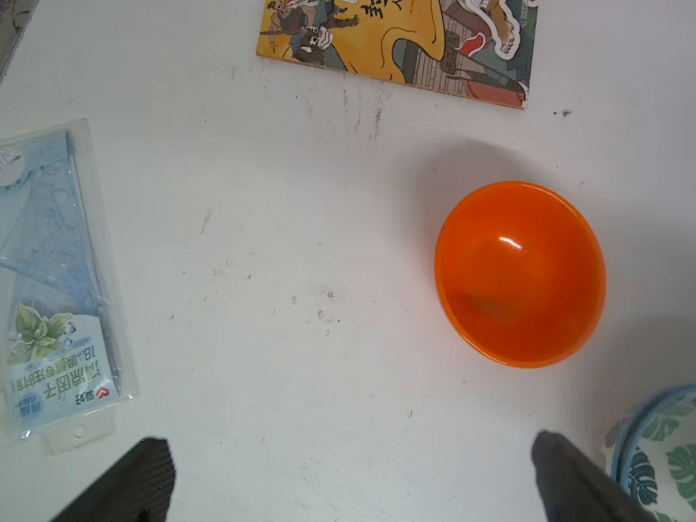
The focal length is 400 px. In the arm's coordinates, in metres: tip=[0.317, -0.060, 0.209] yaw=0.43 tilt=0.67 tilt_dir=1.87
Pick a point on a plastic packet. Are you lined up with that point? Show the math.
Plastic packet: at (60, 346)
Spot straight below the gripper: (327, 359)
Gap right in the picture ≈ -0.184 m
Gap up in the picture ≈ 0.009 m
Picture right, in the arm's axes = (cos(yaw), sin(yaw)) = (cos(0.43), sin(0.43)) = (0.909, 0.417)
Picture up, in the arm's axes = (-sin(yaw), cos(yaw)) = (-0.417, 0.909)
Move = gap right × picture right + gap up × picture up = -0.184 × (0.909, 0.417) + 0.009 × (-0.417, 0.909) = (-0.171, -0.069) m
Goal = tip + move = (0.317, -0.060) + (-0.171, -0.069) = (0.146, -0.129) m
Distance to move = √((-0.171)² + (-0.069)²) = 0.184 m
Lined up (within 0.02 m)? 0.184 ≥ 0.02, so no
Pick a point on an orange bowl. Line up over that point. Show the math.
Orange bowl: at (519, 262)
Spot straight below the gripper: (327, 359)
Gap right in the picture ≈ 0.142 m
Gap up in the picture ≈ 0.066 m
Picture right, in the arm's axes = (cos(yaw), sin(yaw)) = (cos(0.43), sin(0.43)) = (0.909, 0.417)
Picture up, in the arm's axes = (-sin(yaw), cos(yaw)) = (-0.417, 0.909)
Move = gap right × picture right + gap up × picture up = 0.142 × (0.909, 0.417) + 0.066 × (-0.417, 0.909) = (0.102, 0.119) m
Goal = tip + move = (0.317, -0.060) + (0.102, 0.119) = (0.419, 0.059) m
Distance to move = √(0.102² + 0.119²) = 0.157 m
Lined up to begin with (within 0.02 m)? 0.157 ≥ 0.02, so no
